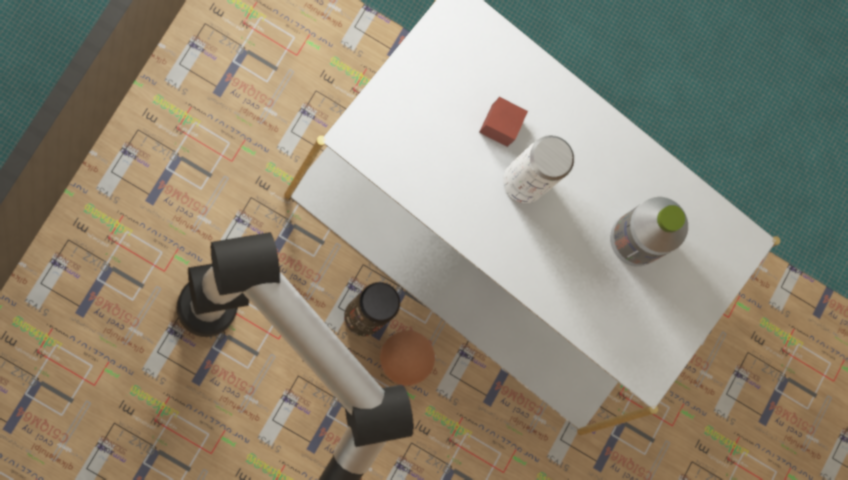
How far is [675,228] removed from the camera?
7.004ft

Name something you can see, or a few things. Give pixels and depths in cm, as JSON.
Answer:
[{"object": "bottle", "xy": [649, 231], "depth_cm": 215.7}, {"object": "ball", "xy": [407, 357], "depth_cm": 243.4}]

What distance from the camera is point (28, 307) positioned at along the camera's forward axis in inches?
95.30

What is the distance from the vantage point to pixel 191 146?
2.502m

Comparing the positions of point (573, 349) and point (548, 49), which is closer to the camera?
point (573, 349)

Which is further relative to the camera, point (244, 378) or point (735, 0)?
point (735, 0)

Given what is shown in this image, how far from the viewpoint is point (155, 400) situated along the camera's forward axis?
2.431 metres

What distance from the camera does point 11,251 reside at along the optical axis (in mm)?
2281

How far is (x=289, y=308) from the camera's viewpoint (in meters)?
2.027

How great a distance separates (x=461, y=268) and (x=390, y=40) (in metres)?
0.330

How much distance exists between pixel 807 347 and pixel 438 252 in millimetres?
539

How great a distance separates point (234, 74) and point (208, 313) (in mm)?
359

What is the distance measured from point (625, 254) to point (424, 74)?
12.69 inches

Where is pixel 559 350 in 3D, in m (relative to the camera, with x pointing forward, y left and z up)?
(2.545, -0.183, -0.150)

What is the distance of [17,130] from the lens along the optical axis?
3154mm

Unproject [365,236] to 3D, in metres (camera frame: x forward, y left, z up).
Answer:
(2.520, 0.078, 0.005)

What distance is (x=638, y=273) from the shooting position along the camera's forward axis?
7.415ft

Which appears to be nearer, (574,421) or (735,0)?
(574,421)
